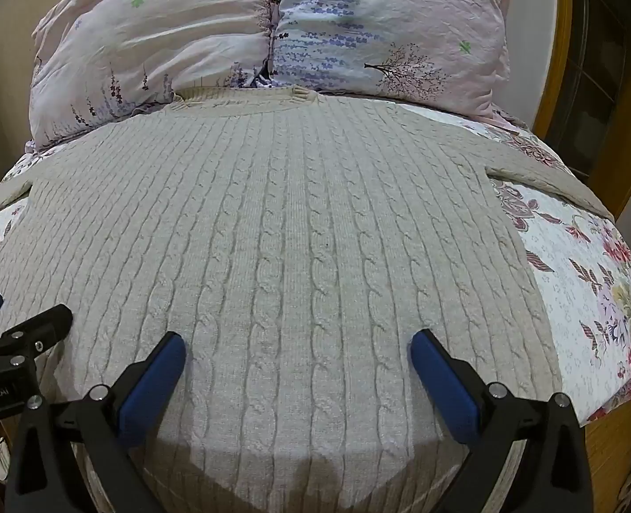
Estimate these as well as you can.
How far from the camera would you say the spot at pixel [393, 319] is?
12.1 centimeters.

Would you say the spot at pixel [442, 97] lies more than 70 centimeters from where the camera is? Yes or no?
No.

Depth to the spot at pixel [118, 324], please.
10.4 centimeters.

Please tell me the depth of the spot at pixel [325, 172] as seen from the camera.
20.5 centimeters.

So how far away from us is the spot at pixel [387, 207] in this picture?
17.8 centimeters.

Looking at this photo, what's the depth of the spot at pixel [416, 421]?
9.0 centimeters.

